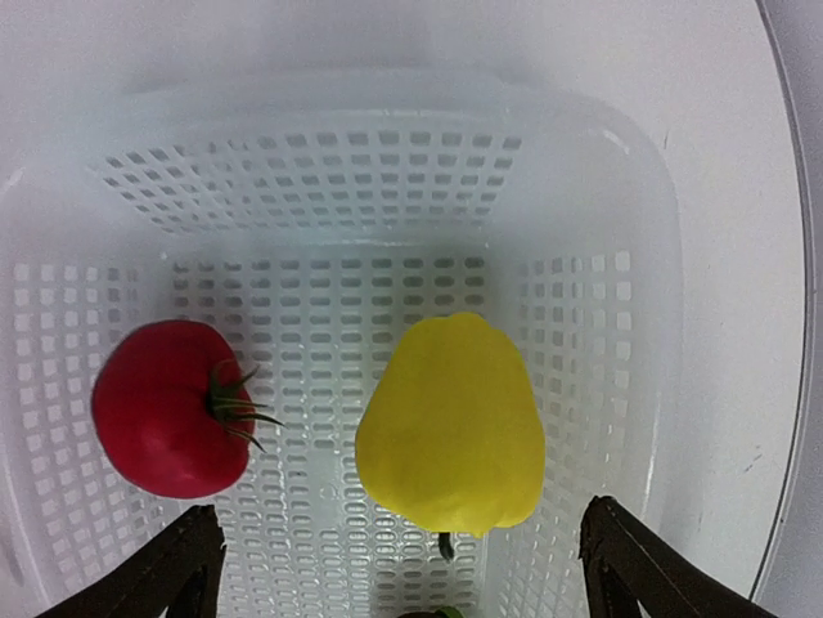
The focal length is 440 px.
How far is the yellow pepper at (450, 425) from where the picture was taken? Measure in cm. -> 16.2
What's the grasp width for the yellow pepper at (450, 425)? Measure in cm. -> 7.7
